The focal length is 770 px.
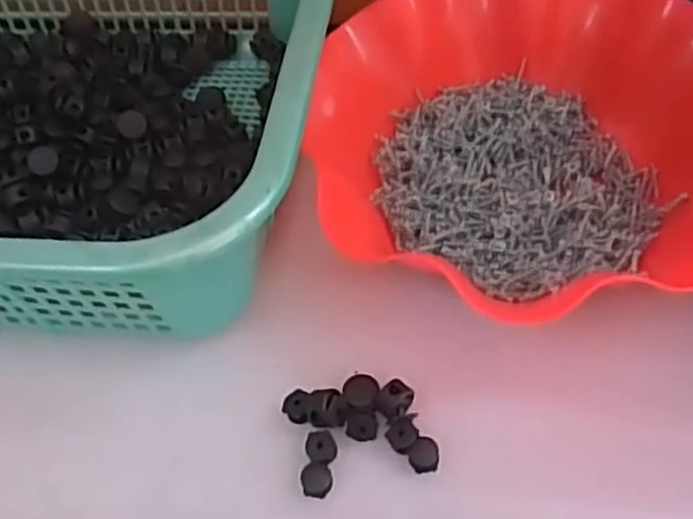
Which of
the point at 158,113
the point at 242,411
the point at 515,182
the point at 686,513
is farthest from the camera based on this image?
the point at 158,113

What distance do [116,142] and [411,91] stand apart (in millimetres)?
172

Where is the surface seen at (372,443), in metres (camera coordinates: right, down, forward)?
(0.011, 0.080, 0.331)

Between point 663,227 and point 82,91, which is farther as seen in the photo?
point 82,91

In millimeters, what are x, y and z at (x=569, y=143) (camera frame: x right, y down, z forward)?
(122, -64, 419)

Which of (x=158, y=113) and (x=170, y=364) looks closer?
(x=170, y=364)

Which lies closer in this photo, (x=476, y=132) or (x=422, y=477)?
(x=422, y=477)

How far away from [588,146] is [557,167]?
0.074ft

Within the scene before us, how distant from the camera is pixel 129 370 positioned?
368 millimetres

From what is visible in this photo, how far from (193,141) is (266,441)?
0.186 m

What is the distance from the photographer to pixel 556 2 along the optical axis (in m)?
0.433

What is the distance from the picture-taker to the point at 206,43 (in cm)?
50.6

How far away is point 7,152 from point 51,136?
0.084 ft

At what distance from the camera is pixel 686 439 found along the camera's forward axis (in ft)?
1.077

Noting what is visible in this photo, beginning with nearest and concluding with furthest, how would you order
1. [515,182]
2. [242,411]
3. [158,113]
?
1. [242,411]
2. [515,182]
3. [158,113]

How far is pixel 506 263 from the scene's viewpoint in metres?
0.361

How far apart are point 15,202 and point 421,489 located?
0.253m

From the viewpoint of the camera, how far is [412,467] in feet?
1.071

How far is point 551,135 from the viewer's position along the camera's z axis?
0.422 metres

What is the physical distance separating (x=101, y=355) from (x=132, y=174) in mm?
105

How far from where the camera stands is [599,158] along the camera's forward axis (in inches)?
16.10

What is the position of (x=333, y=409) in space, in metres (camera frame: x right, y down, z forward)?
(-0.006, 0.066, 0.333)

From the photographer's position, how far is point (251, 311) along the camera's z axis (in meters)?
0.384
